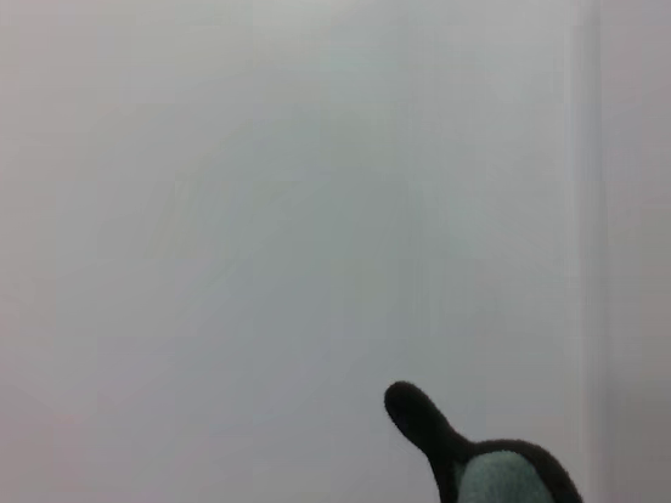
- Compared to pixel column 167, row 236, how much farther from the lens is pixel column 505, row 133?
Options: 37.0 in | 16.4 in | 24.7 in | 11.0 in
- 11.0 in
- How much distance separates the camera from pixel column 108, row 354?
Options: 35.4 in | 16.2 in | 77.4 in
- 16.2 in
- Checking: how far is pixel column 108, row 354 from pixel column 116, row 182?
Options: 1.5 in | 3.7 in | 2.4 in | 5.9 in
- 3.7 in
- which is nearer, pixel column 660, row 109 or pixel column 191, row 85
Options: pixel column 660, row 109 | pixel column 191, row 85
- pixel column 191, row 85
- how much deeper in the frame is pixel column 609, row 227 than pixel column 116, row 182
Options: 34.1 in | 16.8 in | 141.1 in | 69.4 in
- 16.8 in
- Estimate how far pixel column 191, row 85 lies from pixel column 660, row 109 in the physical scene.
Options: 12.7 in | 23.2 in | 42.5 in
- 23.2 in
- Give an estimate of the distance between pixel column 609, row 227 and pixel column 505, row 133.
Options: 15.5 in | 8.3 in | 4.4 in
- 8.3 in
